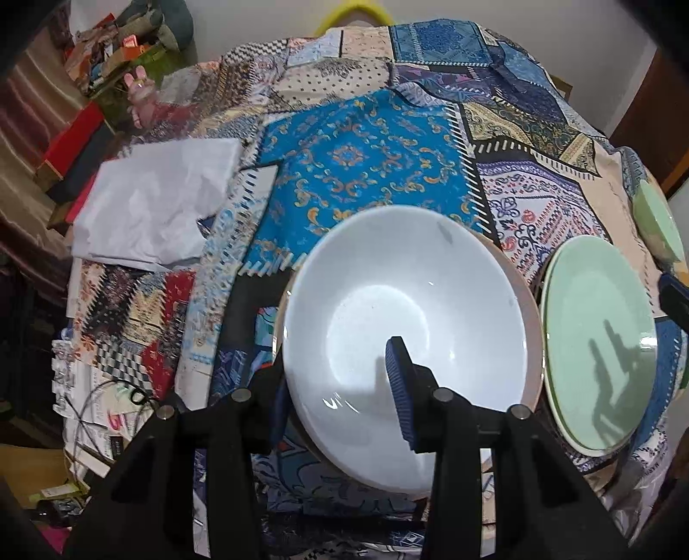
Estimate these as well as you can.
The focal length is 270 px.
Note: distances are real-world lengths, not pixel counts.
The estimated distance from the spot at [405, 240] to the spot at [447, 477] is 12 cm.
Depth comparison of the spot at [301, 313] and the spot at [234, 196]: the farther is the spot at [234, 196].
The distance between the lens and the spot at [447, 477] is 5 cm.
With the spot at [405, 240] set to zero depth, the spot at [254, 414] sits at -7 cm.
